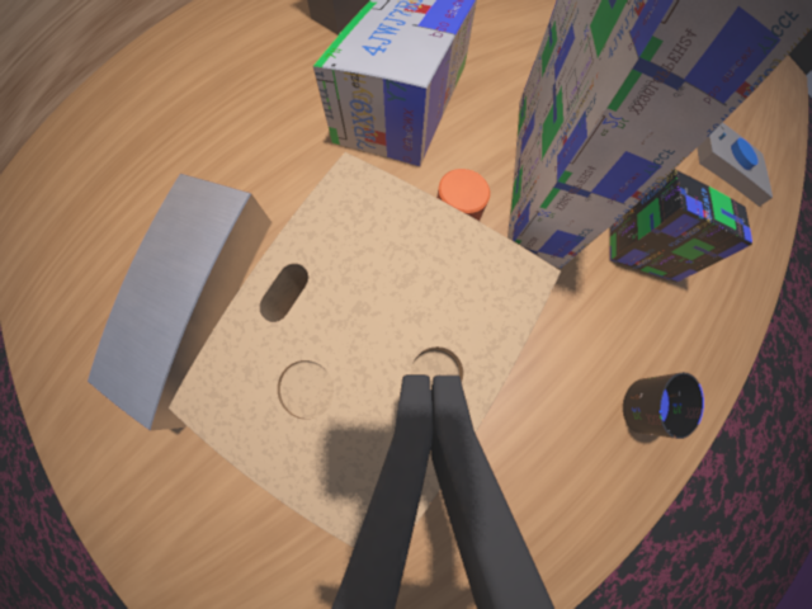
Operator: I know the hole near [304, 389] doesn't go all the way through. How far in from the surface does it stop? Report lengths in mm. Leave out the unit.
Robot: 5
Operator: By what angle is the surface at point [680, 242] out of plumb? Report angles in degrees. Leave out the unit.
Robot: 0
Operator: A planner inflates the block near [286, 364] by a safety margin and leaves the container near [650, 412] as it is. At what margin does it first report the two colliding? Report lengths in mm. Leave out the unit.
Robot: 89
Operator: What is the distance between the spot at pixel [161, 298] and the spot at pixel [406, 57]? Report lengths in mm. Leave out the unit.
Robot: 194
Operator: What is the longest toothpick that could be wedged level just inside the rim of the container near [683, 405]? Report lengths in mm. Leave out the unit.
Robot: 37
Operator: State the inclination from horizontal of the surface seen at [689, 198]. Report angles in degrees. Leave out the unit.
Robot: 0
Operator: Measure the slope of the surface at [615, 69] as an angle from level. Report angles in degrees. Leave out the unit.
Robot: 90
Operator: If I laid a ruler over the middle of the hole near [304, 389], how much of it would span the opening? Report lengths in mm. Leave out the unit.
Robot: 27
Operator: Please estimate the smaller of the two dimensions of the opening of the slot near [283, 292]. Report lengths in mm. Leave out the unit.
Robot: 16
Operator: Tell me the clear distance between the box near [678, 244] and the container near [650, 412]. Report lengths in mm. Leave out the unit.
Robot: 75
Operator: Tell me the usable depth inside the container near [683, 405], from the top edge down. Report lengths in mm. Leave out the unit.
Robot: 34
